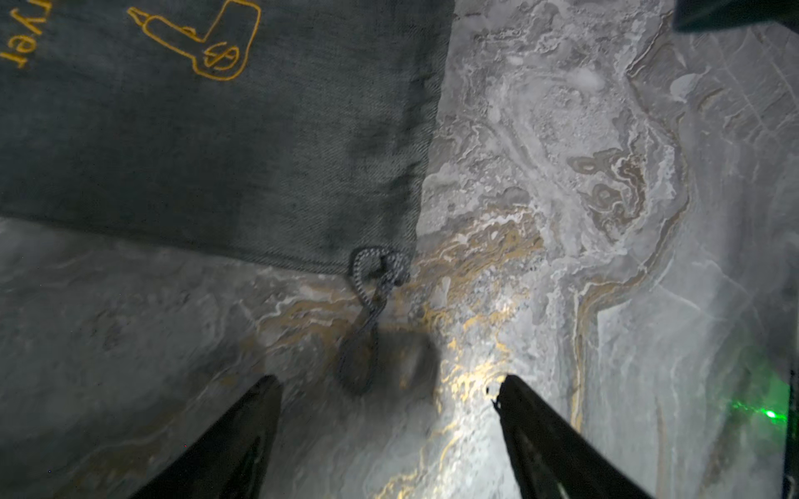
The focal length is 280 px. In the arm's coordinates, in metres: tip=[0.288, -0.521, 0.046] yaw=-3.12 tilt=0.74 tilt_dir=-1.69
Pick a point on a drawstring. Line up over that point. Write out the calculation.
Drawstring: pixel (359, 345)
Going straight down, the gripper lands at: (385, 376)
Error right in the picture ~ -0.013 m
Error up in the picture ~ 0.012 m
Picture right, in the arm's axes = (cos(yaw), sin(yaw)) = (cos(-3.12), sin(-3.12)) = (-1.000, -0.022)
Picture up, in the arm's axes = (-sin(yaw), cos(yaw)) = (0.022, -1.000)
Move = error right * picture right + error up * picture up = -0.013 * (-1.000, -0.022) + 0.012 * (0.022, -1.000) = (0.013, -0.012) m
Goal = tip + move = (0.288, -0.521) + (0.013, -0.012) = (0.301, -0.533) m
Distance to move = sqrt(0.013**2 + (-0.012)**2) = 0.018 m
Lined up already (within 0.02 m)? 0.018 < 0.02, so yes
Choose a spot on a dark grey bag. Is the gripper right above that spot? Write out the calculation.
Dark grey bag: pixel (229, 127)
Going straight down, the gripper lands at: (385, 376)
Error right in the picture ~ -0.078 m
Error up in the picture ~ 0.108 m
Picture right, in the arm's axes = (cos(yaw), sin(yaw)) = (cos(-3.12), sin(-3.12)) = (-1.000, -0.022)
Picture up, in the arm's axes = (-sin(yaw), cos(yaw)) = (0.022, -1.000)
Move = error right * picture right + error up * picture up = -0.078 * (-1.000, -0.022) + 0.108 * (0.022, -1.000) = (0.080, -0.106) m
Goal = tip + move = (0.288, -0.521) + (0.080, -0.106) = (0.368, -0.627) m
Distance to move = sqrt(0.080**2 + (-0.106)**2) = 0.133 m
Lined up (within 0.02 m)? 0.133 >= 0.02, so no
